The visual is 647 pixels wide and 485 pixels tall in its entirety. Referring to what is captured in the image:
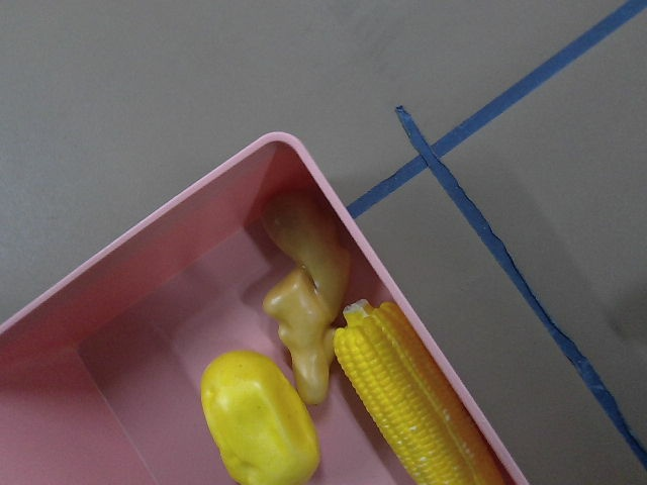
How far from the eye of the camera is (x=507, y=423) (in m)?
0.301

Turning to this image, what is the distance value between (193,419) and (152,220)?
171 millimetres

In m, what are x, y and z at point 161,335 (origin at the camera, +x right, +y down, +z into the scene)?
(-0.115, 0.064, 0.334)

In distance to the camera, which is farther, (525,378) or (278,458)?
(525,378)

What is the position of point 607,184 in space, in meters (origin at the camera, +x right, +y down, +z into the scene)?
(0.174, -0.037, 0.288)

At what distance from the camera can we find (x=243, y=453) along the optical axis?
27.0 centimetres

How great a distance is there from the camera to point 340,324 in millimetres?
301

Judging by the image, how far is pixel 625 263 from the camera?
0.288m

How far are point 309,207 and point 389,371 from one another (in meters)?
0.108

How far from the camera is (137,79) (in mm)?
334

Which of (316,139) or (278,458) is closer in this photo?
(278,458)

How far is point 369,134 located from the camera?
1.014ft

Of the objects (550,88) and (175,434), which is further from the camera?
(175,434)

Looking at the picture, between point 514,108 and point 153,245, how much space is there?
0.761 feet

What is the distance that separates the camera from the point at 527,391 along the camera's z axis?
29.9 centimetres

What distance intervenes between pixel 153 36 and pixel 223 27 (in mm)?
52

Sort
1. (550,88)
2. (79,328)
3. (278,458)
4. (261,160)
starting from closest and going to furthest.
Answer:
(261,160) → (278,458) → (550,88) → (79,328)

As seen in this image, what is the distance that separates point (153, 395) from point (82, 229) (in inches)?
5.16

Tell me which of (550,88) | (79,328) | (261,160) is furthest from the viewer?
(79,328)

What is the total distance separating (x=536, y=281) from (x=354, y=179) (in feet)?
0.435

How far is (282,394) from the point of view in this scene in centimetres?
27.9

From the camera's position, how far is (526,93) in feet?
0.963

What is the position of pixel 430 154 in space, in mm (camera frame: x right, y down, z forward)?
(68, -59, 304)
